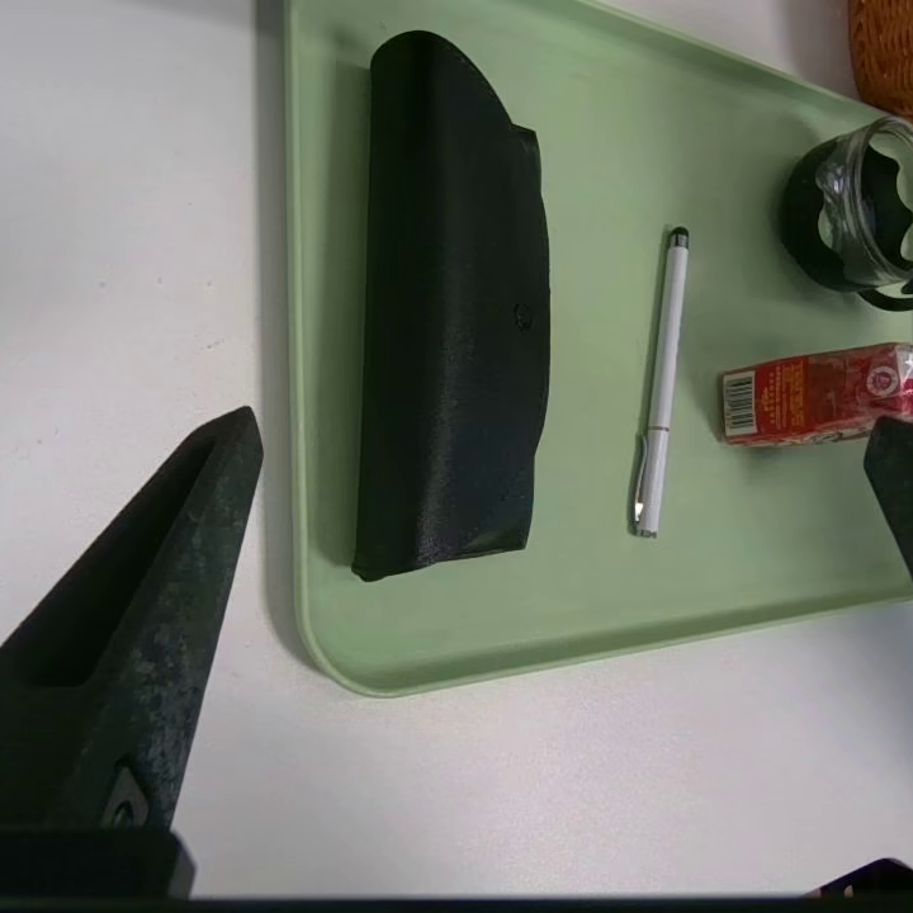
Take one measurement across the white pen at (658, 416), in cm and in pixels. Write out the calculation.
True span ~ 13.8 cm
Opposite edges: (643, 535), (683, 227)
Apparent span = sqrt((683 - 643)**2 + (535 - 227)**2) = 311 px
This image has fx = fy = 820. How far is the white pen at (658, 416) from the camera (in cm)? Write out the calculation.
Depth = focal length * true span / apparent span = 820 * 13.8 / 311 = 36.4 cm
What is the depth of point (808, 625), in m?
0.413
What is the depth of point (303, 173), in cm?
27.6
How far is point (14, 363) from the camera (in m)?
0.230
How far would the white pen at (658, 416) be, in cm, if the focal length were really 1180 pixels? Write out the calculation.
Depth = focal length * true span / apparent span = 1180 * 13.8 / 311 = 52.4 cm
